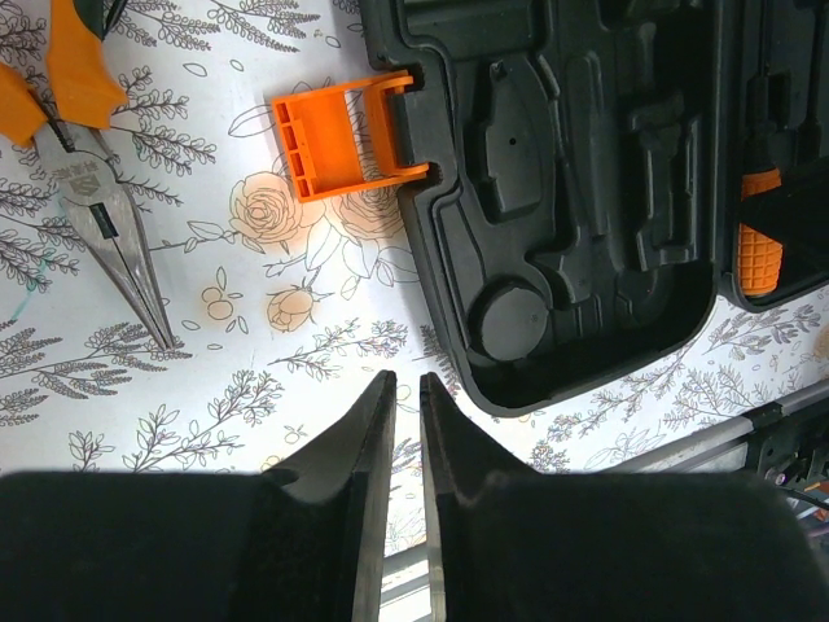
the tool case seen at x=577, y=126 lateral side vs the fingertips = Right
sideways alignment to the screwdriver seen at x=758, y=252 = 0.173 meters right
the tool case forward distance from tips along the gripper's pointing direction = 0.119 meters
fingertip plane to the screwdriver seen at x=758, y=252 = 0.102 meters
